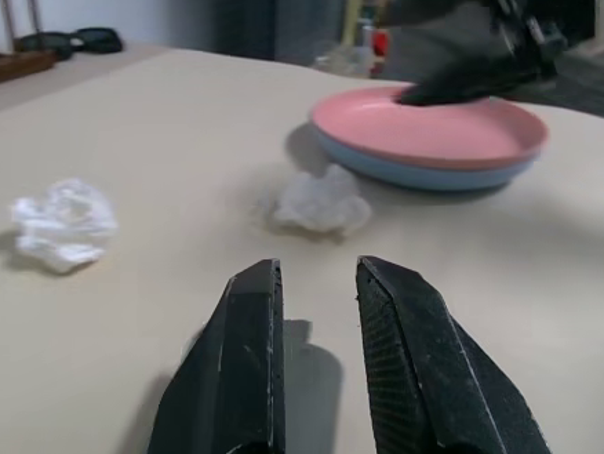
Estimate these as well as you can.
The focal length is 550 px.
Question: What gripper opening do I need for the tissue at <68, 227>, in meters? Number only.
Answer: 0.055

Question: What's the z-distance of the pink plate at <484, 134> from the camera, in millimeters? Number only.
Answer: 507

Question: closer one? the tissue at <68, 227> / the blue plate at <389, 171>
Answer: tissue

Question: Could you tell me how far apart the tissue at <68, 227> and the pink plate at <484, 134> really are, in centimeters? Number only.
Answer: 38.1

